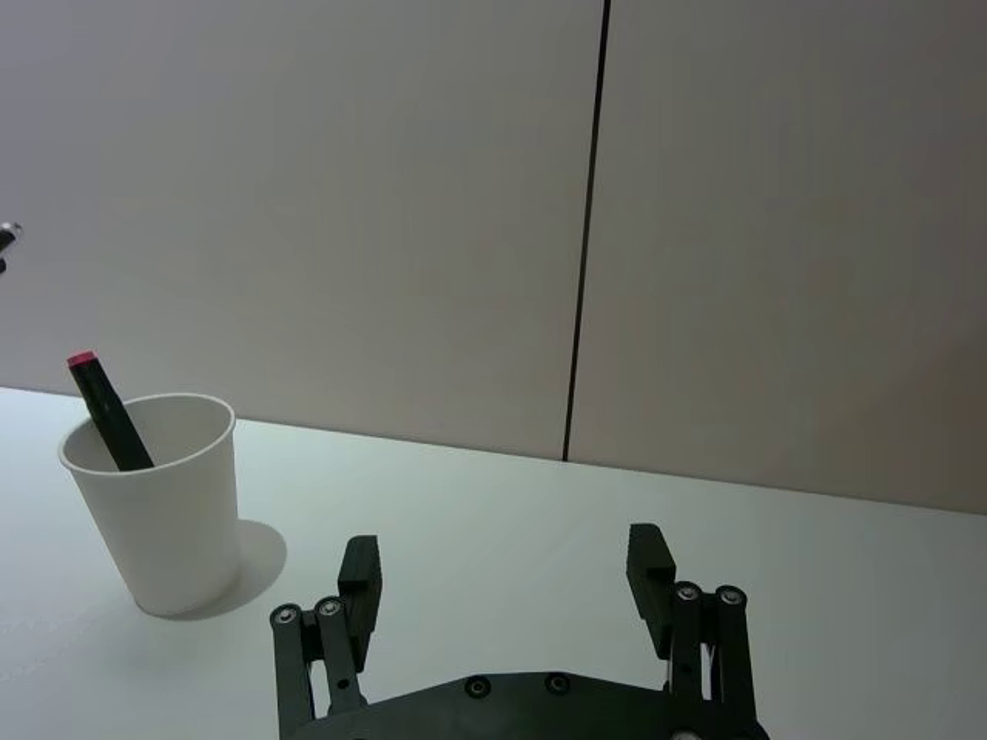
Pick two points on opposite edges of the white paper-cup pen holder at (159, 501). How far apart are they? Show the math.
Real size ≈ 13.4 cm
Opposite edges: (127, 401), (228, 591)
Size in the image = √((228 - 127)² + (591 - 401)²) = 215 px
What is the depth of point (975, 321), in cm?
41.4
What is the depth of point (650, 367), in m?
0.478
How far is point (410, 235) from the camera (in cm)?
47.0
